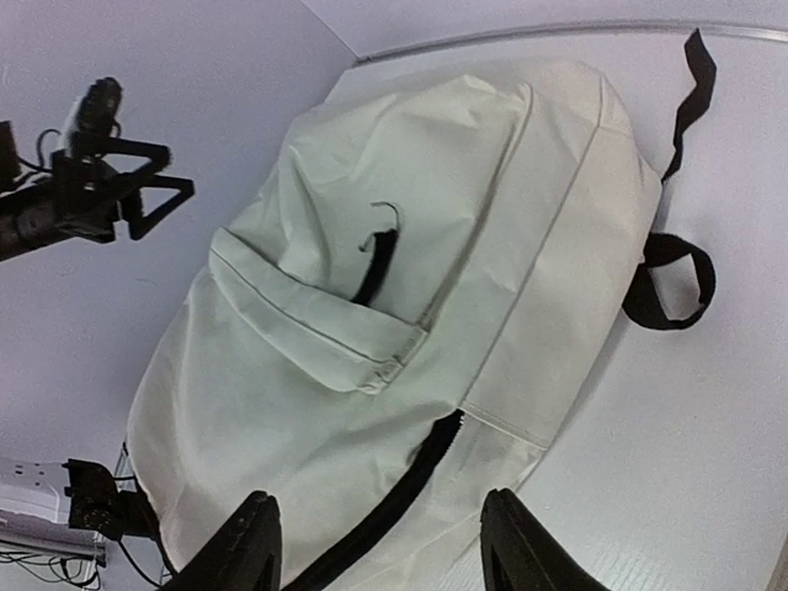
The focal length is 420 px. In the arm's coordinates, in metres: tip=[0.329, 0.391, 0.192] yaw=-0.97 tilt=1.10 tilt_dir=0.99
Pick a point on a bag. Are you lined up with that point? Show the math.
Bag: at (376, 356)
Where the gripper would land, going straight down: (574, 496)
Offset right in the picture ≈ -0.044 m
Offset up in the picture ≈ 0.065 m
Picture right, in the arm's axes = (cos(yaw), sin(yaw)) = (cos(-0.97), sin(-0.97)) = (0.565, -0.825)
Picture up, in the arm's axes = (-sin(yaw), cos(yaw)) = (0.825, 0.565)
Move = offset right × picture right + offset up × picture up = -0.044 × (0.565, -0.825) + 0.065 × (0.825, 0.565) = (0.029, 0.073) m
New position = tip + move = (0.329, 0.391) + (0.029, 0.073) = (0.358, 0.464) m
Length of the move = √(0.029² + 0.073²) = 0.079 m
Lined up (within 0.02 m)? 0.079 ≥ 0.02, so no
